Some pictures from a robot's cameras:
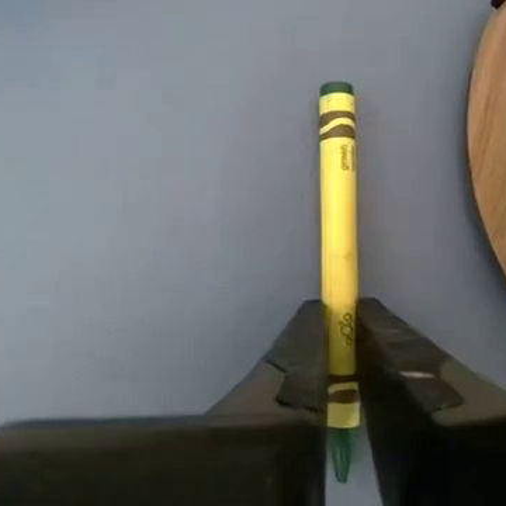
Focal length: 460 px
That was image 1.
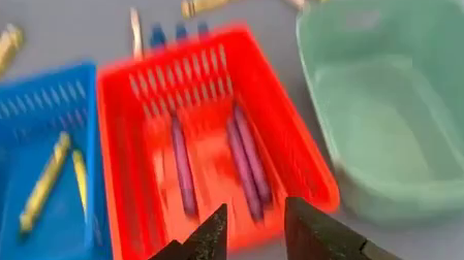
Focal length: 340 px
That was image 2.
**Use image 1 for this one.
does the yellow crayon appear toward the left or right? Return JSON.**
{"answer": "right"}

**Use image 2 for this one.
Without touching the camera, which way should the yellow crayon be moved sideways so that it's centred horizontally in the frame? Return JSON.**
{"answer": "right"}

